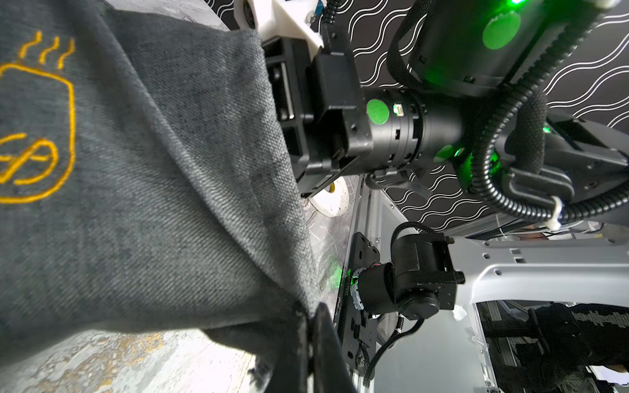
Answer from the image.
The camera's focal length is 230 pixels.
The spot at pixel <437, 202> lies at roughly 23.1 inches from the camera.
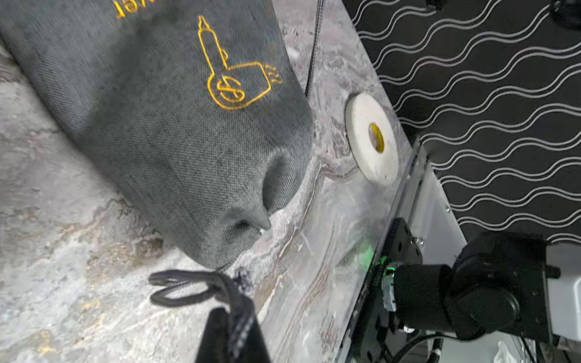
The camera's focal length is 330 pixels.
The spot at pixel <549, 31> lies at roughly 19.1 inches from the camera.
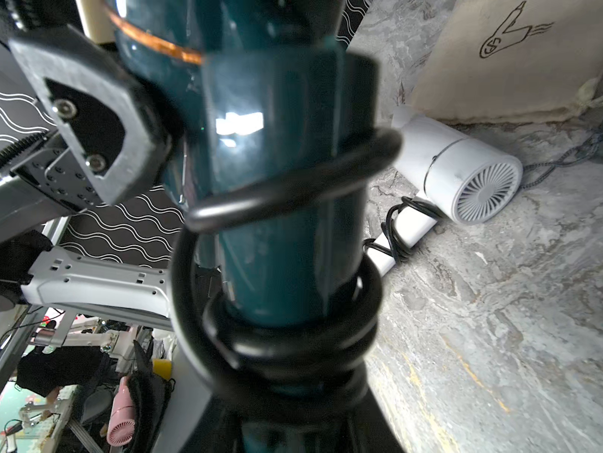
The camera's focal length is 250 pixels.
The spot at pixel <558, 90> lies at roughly 9.2 inches from the camera.
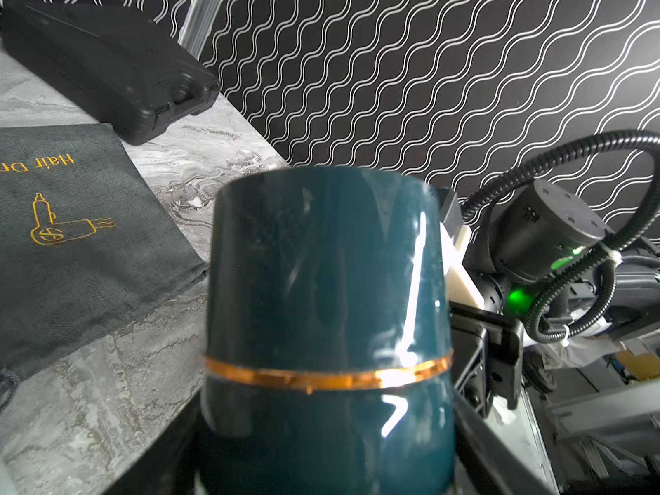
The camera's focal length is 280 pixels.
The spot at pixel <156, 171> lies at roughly 16.1 inches from the camera.
